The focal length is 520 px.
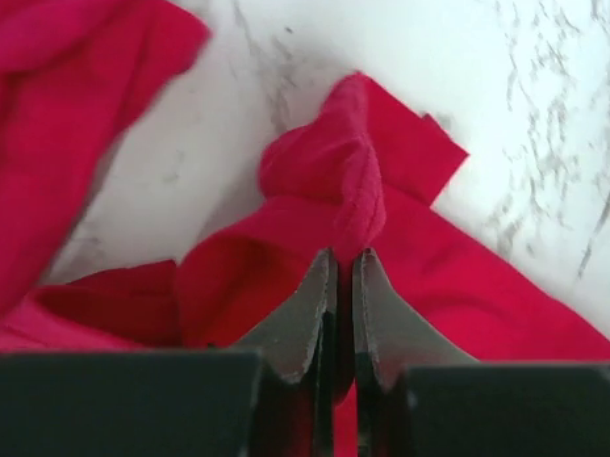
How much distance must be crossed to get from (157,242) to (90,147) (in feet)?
0.208

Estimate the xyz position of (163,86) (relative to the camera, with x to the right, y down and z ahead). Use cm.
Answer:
(-7.0, -7.2, 26.1)

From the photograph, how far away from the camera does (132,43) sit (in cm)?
22.6

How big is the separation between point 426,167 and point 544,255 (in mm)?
120

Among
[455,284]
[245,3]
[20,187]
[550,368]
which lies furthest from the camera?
[455,284]

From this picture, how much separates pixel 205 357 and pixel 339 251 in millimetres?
103

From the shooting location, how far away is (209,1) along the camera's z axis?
265mm

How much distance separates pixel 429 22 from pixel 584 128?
0.142 meters

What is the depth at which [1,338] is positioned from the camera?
0.718 feet

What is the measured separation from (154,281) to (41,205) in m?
0.063

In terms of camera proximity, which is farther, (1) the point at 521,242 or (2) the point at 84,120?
(1) the point at 521,242

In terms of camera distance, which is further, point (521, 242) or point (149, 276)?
point (521, 242)

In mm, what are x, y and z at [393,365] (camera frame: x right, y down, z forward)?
(12, 19, 71)

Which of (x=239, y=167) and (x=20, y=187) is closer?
(x=20, y=187)

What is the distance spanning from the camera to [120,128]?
0.797 feet

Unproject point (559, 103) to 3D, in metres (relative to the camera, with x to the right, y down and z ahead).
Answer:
(0.176, -0.087, 0.337)

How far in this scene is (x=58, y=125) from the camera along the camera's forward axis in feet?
0.727

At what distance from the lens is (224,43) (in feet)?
0.886

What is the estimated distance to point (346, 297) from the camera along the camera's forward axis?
0.361ft

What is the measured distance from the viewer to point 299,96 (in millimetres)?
285

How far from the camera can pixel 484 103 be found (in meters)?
0.319

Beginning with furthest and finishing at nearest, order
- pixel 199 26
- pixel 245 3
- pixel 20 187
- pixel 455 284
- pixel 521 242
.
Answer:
pixel 521 242 > pixel 455 284 > pixel 245 3 > pixel 199 26 > pixel 20 187

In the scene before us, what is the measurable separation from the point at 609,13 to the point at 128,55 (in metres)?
0.325
